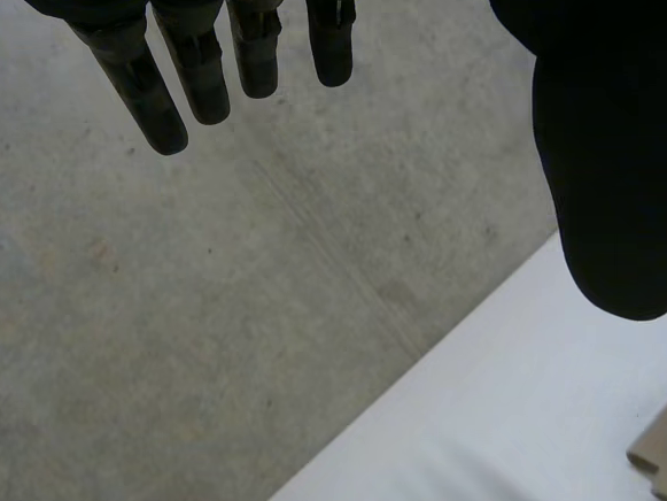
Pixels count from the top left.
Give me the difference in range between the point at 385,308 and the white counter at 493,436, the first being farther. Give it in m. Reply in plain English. The difference in camera distance, the point at 385,308 minus the white counter at 493,436, is 0.276 metres.
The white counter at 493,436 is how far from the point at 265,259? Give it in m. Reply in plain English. The distance from the point at 265,259 to the white counter at 493,436 is 0.377 metres.
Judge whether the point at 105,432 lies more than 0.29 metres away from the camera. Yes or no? yes
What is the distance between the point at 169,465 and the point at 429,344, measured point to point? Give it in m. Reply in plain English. The straight-line distance between the point at 169,465 and the point at 429,344 is 0.401 metres.
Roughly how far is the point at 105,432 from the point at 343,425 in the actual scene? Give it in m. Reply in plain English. A string stretched from the point at 105,432 to the point at 343,425 would measure 0.319 metres.
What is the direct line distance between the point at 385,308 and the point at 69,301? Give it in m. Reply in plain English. Measured in 3D, the distance from the point at 385,308 to the point at 69,301 is 0.429 metres.
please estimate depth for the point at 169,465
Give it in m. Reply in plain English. The point at 169,465 appears at a camera distance of 0.602 metres.
